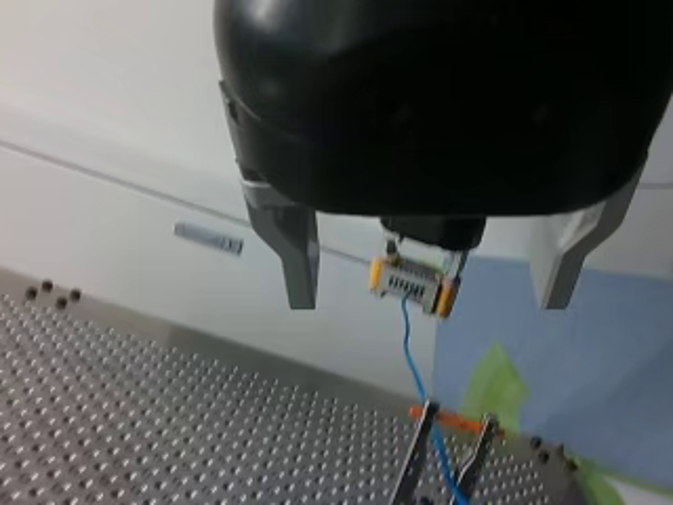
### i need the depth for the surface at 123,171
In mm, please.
Around 1158mm.

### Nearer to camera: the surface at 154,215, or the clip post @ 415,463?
Looks like the clip post @ 415,463.

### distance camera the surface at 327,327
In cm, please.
Roughly 113.5cm.

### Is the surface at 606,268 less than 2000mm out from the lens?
Yes

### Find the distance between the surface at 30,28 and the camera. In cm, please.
I'd say 124.4cm.

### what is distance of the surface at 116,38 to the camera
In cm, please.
Depth: 125.6cm.

